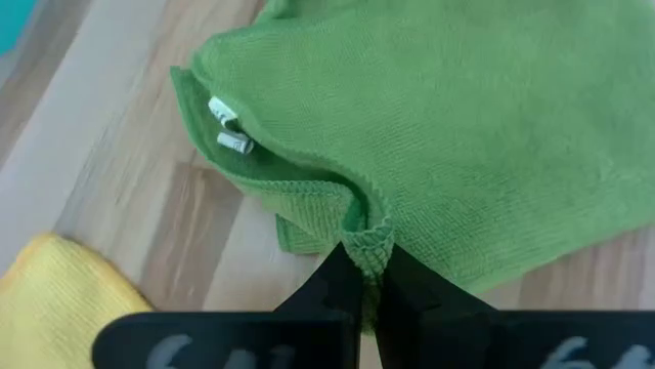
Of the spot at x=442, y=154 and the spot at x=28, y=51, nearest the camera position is the spot at x=442, y=154.
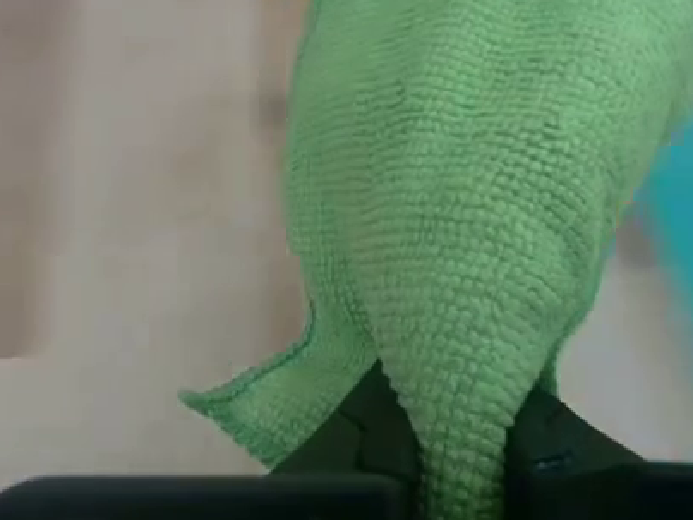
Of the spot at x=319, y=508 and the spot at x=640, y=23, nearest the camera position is the spot at x=319, y=508.
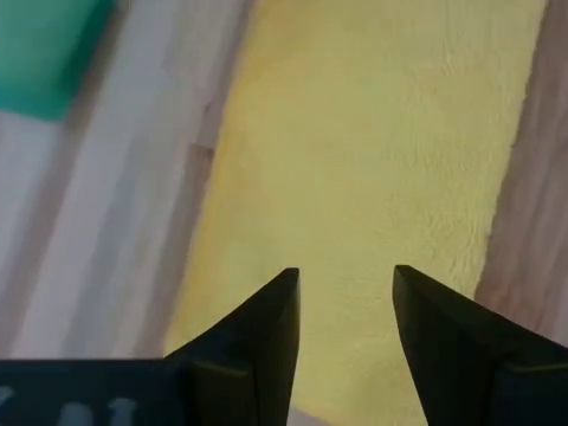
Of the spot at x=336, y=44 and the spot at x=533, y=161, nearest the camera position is the spot at x=533, y=161.
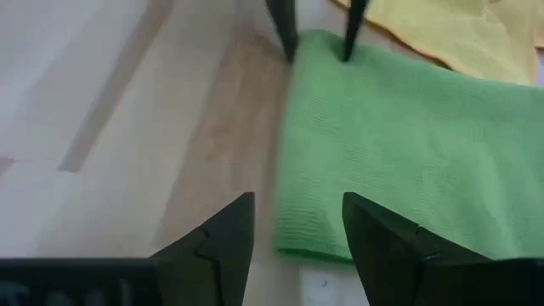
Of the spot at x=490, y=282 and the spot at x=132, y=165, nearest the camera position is the spot at x=490, y=282.
